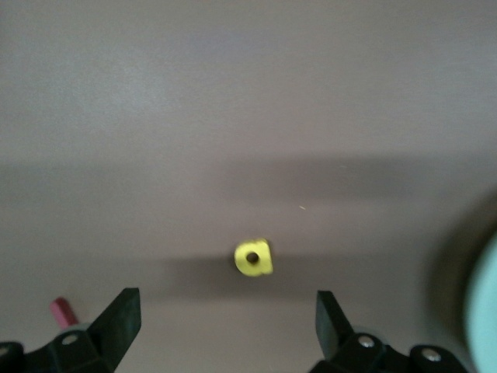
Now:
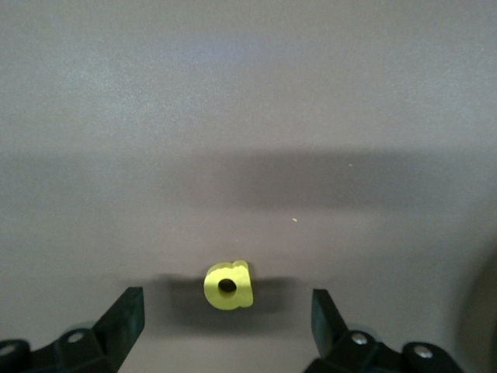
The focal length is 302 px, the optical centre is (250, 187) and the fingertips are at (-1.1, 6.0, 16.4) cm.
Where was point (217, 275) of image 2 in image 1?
[244, 249]
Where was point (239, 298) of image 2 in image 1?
[262, 267]
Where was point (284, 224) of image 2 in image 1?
[295, 211]
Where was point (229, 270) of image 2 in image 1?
[253, 245]
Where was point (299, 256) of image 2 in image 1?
[307, 235]
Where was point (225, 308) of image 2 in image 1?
[251, 274]
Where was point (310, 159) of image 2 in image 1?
[312, 162]
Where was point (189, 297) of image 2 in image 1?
[222, 266]
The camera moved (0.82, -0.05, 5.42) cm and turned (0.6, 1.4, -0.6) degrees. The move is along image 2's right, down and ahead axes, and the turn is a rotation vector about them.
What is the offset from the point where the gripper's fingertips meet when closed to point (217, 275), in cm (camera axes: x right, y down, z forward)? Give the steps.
Match in image 1: (244, 249)
Lens distortion: small
With the camera's turn undone = (244, 249) rotated by (-0.6, -1.4, 0.6) degrees = (236, 252)
Shift in y = 252 − 275 = -23 px
Pixels from centre = 252 − 187 = 65 px
Depth = (focal length × move down − pixels from centre × move ahead) ÷ shift = (302 × (-0.05) − 65 × 5.42) ÷ (-23) = (-15.1 − 352.3) ÷ (-23) = -367.4 ÷ (-23) = 16.0 cm
Right of the camera = (x − centre x) × depth ÷ focal length = (217 − 250) × 16.0 ÷ 302 = -1.7 cm
Down from the camera = (y − centre y) × depth ÷ focal length = (275 − 187) × 16.0 ÷ 302 = 4.7 cm
Offset = (right, down, depth) − fingertips = (-1.7, 4.7, 16.0) − (-1.1, 6.0, 16.4) = (-0.6, -1.3, -0.4) cm
If I closed now, would that point be between the fingertips? maybe
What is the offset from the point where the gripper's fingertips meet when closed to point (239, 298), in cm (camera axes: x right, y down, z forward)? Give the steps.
Match in image 1: (262, 267)
Lens distortion: small
With the camera's turn undone = (262, 267) rotated by (-0.6, -1.4, 0.6) degrees = (254, 270)
Shift in y = 270 − 298 = -28 px
Pixels from centre = 270 − 187 = 83 px
Depth = (focal length × move down − pixels from centre × move ahead) ÷ shift = (302 × (-0.05) − 83 × 5.42) ÷ (-28) = (-15.1 − 449.86) ÷ (-28) = -464.96 ÷ (-28) = 16.6 cm
Right of the camera = (x − centre x) × depth ÷ focal length = (239 − 250) × 16.6 ÷ 302 = -0.6 cm
Down from the camera = (y − centre y) × depth ÷ focal length = (298 − 187) × 16.6 ÷ 302 = 6.1 cm
Offset = (right, down, depth) − fingertips = (-0.6, 6.1, 16.6) − (-1.1, 6.0, 16.4) = (0.5, 0.1, 0.2) cm
If I closed now, would that point be between the fingertips? yes
